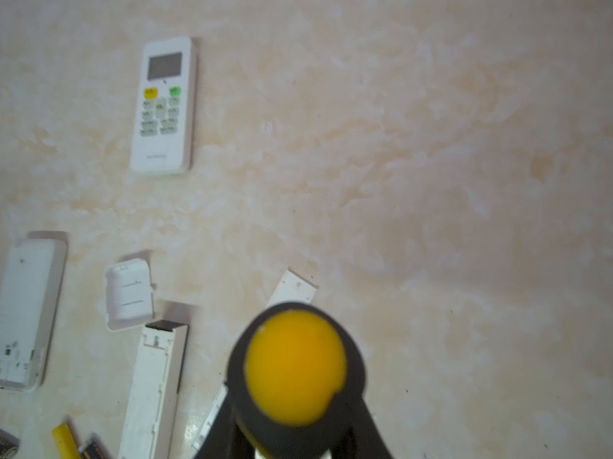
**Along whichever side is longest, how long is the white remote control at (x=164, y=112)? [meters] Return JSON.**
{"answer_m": 0.134}

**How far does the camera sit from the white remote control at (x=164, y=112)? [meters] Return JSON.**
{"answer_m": 0.245}

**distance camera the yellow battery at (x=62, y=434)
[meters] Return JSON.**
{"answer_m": 0.216}

